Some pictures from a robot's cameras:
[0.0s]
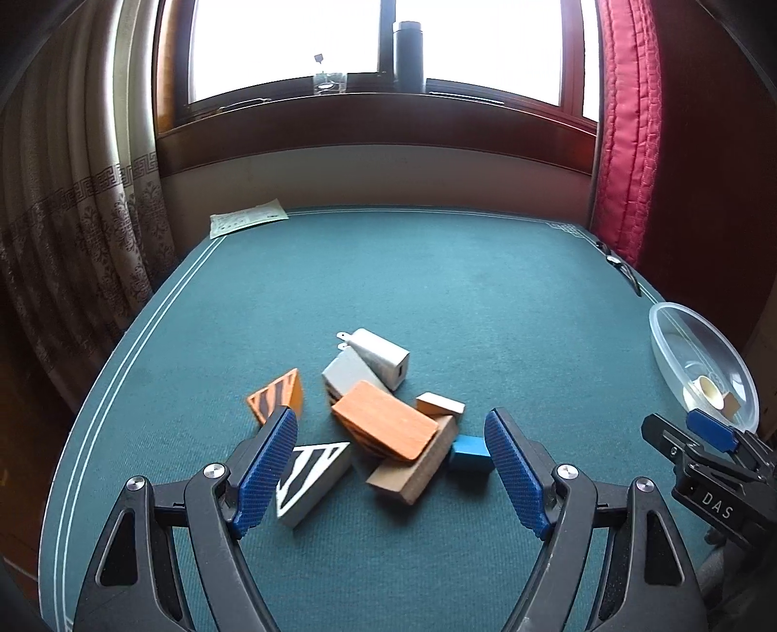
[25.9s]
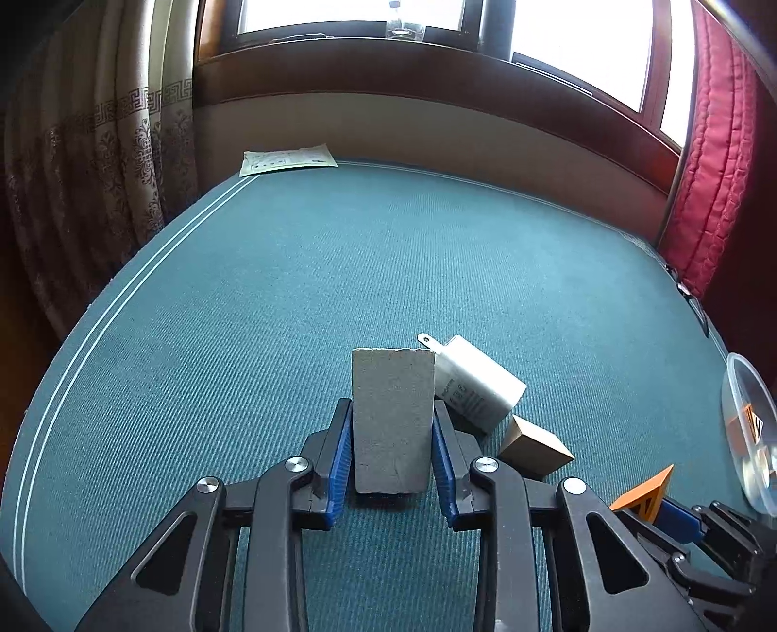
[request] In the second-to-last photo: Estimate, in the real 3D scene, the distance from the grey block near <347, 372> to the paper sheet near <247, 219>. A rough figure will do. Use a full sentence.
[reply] The distance separating the grey block near <347, 372> and the paper sheet near <247, 219> is roughly 17 inches.
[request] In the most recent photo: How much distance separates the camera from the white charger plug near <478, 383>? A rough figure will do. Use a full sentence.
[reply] The z-distance from the camera to the white charger plug near <478, 383> is 5 inches.
